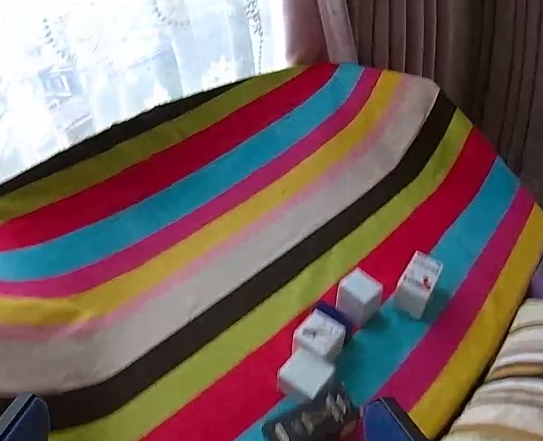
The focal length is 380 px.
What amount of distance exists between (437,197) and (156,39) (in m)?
0.540

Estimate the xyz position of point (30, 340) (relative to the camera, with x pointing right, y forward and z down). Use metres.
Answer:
(-0.249, 0.326, 0.119)

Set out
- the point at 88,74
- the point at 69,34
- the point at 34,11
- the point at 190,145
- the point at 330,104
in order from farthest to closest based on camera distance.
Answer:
the point at 330,104, the point at 190,145, the point at 88,74, the point at 69,34, the point at 34,11

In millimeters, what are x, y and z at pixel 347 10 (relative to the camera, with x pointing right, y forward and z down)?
(168, 684, -427)

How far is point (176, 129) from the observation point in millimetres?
654

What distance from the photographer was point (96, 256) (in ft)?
1.639

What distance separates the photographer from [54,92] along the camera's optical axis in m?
0.517

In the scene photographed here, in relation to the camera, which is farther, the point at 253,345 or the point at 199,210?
the point at 199,210

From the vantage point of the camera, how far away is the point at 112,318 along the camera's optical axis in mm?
437

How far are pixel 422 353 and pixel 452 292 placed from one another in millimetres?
108

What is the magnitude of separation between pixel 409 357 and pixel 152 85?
0.581 metres

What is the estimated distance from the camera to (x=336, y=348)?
1.213ft

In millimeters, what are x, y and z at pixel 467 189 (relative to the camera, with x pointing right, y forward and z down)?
(354, 626, -67)

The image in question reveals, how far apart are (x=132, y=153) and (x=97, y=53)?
0.603 ft

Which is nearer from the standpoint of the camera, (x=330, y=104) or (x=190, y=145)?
(x=190, y=145)

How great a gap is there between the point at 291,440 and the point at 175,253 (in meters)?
0.323

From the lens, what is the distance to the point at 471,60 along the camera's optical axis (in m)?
1.048

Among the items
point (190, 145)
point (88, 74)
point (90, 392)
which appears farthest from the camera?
point (190, 145)

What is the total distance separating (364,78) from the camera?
748mm

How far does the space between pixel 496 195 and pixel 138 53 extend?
662 mm

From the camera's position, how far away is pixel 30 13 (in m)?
0.432

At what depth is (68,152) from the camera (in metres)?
0.543

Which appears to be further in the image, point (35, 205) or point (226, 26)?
point (226, 26)
